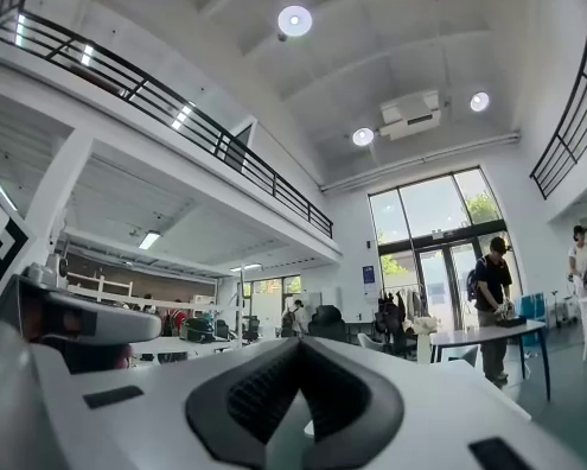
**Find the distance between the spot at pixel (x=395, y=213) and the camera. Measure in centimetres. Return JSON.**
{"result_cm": 428}

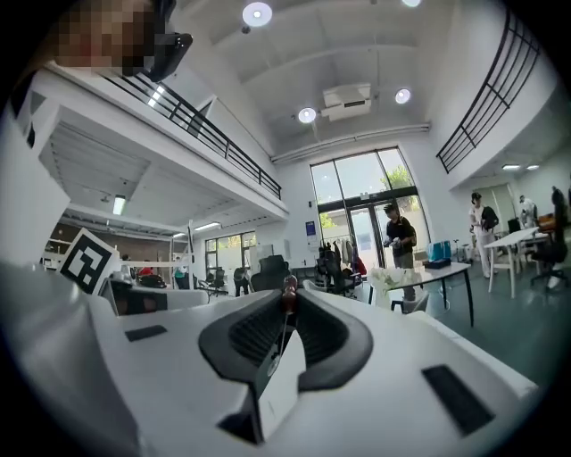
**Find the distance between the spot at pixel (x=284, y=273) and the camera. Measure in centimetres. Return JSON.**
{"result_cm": 137}

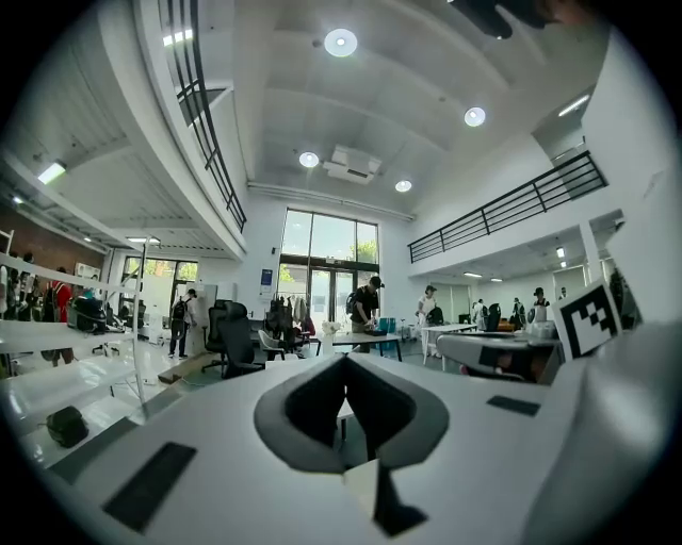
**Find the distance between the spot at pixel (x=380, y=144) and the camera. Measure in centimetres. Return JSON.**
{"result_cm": 363}

